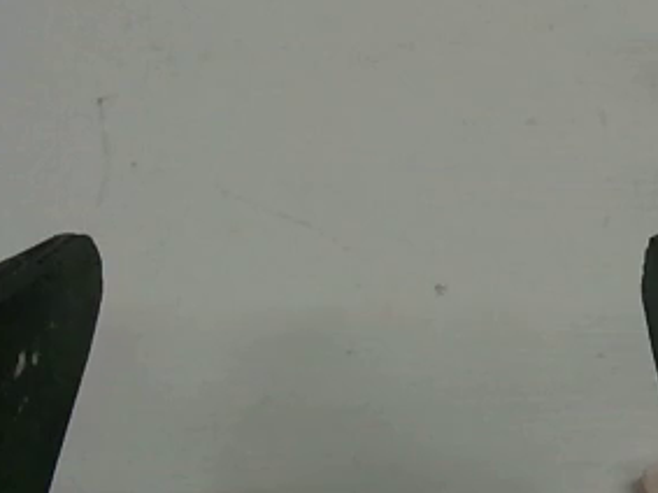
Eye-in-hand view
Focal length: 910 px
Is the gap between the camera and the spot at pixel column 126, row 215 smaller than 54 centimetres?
Yes

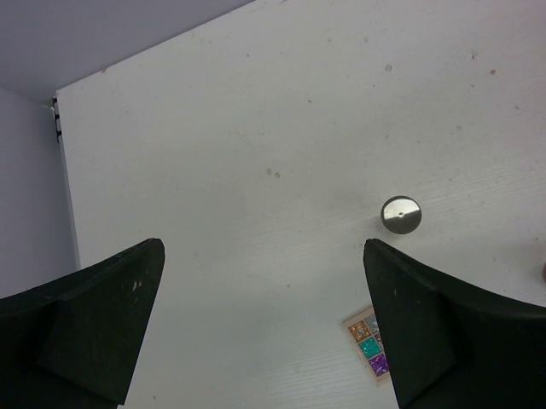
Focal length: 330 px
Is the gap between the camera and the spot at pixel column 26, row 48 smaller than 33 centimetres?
No

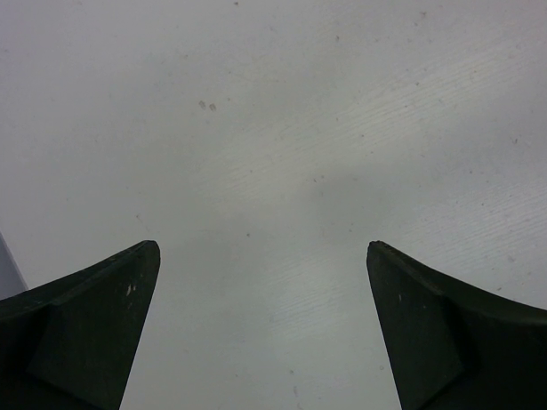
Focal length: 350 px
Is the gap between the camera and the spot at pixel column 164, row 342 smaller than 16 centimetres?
No

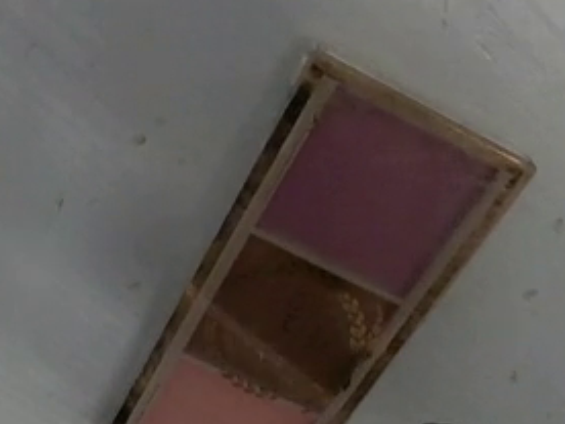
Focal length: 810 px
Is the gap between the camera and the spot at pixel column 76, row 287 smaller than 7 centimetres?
No

